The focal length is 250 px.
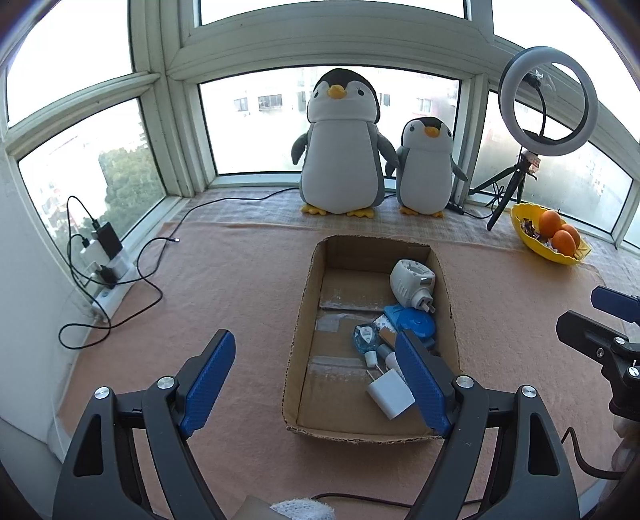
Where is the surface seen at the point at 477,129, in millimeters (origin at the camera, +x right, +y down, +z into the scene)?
(348, -294, 386)

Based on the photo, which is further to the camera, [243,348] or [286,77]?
[286,77]

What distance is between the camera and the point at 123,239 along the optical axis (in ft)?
1.456

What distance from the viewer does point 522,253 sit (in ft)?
1.308

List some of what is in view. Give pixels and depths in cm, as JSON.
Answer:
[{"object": "cardboard box", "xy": [304, 320], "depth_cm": 27.4}, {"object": "peach cloth", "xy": [240, 280], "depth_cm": 38.2}]

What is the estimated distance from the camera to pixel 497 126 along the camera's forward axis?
40.3 cm

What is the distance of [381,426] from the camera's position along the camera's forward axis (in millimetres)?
216

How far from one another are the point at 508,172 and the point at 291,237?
0.516 meters

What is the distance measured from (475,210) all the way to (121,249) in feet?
2.639

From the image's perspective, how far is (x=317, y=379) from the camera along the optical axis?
0.858 feet

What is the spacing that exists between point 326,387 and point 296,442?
7.2 centimetres

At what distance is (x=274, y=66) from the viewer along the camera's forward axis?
0.404 metres

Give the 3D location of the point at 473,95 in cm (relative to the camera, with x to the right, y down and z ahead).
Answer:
(33.6, -36.2, 34.8)

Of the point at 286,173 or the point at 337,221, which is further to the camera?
the point at 286,173

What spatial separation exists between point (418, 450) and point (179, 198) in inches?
29.17

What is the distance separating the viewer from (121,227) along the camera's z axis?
1.420ft

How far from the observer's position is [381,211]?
0.513m

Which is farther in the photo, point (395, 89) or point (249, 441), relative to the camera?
point (395, 89)
